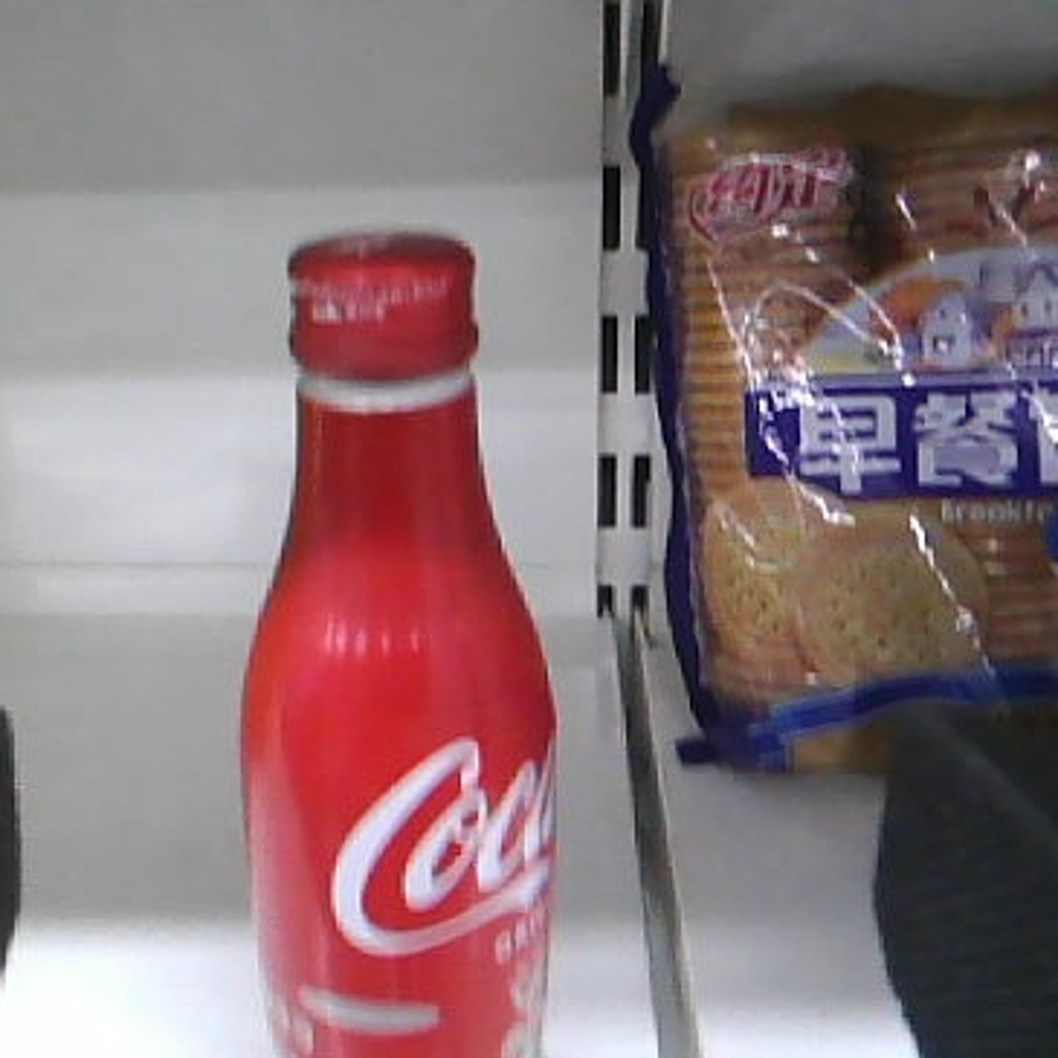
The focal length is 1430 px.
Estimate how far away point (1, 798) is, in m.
0.11
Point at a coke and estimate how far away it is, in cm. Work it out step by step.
Pixel: (392, 685)
Endpoints: (244, 713), (552, 713)
Span in the image = 552 − 244 = 308 px
Physical span ≈ 4.8 cm
Depth = focal length × physical span ÷ span in the image = 1430 × 4.8 ÷ 308 = 22.3 cm
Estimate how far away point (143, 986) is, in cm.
33.2
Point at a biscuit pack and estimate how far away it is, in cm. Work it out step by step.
Pixel: (949, 314)
Endpoints: (976, 103), (1005, 699)
Span in the image = √((1005 − 976)² + (699 − 103)²) = 597 px
Physical span ≈ 15.8 cm
Depth = focal length × physical span ÷ span in the image = 1430 × 15.8 ÷ 597 = 37.8 cm
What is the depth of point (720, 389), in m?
0.39
